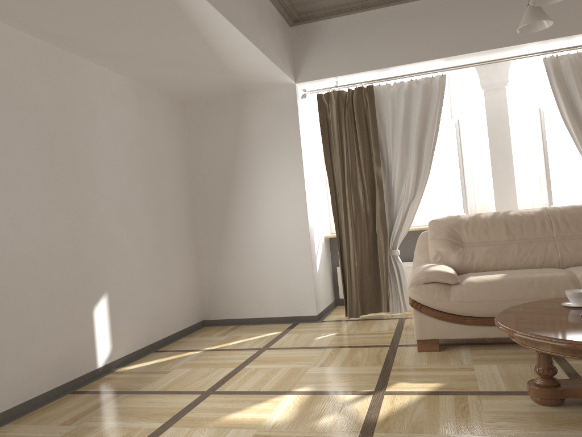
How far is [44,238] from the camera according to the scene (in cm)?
318

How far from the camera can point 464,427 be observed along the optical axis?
2168 millimetres

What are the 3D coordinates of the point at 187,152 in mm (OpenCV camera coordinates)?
(-1064, -679, 5168)

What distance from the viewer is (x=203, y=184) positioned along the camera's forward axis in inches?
203

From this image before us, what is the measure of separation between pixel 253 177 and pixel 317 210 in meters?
0.79

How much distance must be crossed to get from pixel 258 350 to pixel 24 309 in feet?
5.50

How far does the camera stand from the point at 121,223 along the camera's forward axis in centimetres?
398

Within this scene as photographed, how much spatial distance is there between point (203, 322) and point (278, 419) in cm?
283

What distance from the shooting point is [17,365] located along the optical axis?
9.50ft

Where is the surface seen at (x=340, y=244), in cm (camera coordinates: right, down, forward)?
(48, 25, 494)

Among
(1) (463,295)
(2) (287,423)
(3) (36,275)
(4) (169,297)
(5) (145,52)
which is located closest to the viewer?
(2) (287,423)

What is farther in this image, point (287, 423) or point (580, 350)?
point (287, 423)

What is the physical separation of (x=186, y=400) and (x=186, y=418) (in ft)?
0.94

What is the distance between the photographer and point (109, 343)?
370 cm

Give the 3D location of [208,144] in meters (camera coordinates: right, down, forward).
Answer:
(-0.84, -0.75, 5.13)

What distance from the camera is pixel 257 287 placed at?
5.00 meters

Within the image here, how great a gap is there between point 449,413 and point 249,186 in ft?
10.4

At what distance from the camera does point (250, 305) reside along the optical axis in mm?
5019

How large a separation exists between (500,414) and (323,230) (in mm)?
3340

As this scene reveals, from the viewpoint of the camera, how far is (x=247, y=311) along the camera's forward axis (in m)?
5.03

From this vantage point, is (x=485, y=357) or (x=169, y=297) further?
(x=169, y=297)

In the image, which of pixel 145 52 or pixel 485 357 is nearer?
pixel 485 357

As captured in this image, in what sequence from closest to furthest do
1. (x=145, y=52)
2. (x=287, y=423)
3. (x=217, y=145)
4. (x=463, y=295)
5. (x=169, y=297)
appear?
(x=287, y=423), (x=463, y=295), (x=145, y=52), (x=169, y=297), (x=217, y=145)
